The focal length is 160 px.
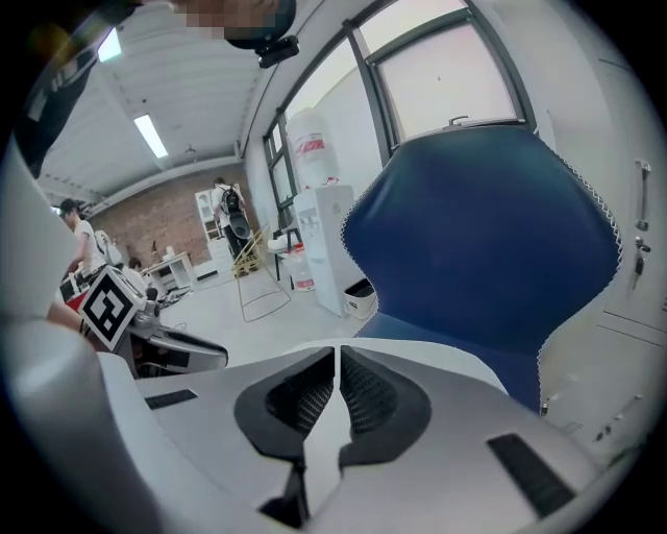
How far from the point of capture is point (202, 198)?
8.827ft

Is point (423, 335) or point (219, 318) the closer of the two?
point (423, 335)

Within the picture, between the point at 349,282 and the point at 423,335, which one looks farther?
the point at 349,282

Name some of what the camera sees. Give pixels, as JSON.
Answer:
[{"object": "cushion", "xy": [439, 359]}]

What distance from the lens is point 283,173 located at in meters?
2.42

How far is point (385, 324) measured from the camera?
13.98 inches

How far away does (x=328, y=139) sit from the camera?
800 mm

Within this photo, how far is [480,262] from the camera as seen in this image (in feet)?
0.61

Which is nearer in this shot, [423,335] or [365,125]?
[423,335]

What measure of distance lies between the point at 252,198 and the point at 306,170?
330.7 centimetres

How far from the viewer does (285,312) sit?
1344 millimetres

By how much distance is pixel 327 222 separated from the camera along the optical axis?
2.851ft

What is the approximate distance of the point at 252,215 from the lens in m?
3.47

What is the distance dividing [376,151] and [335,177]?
572 mm

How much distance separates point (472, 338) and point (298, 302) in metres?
1.38

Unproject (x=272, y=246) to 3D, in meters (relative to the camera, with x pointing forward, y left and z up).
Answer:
(1.648, 0.710, 0.235)

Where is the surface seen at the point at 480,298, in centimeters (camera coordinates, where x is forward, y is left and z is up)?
(20.0, -23.2, -5.0)

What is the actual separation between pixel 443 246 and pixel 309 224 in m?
0.84
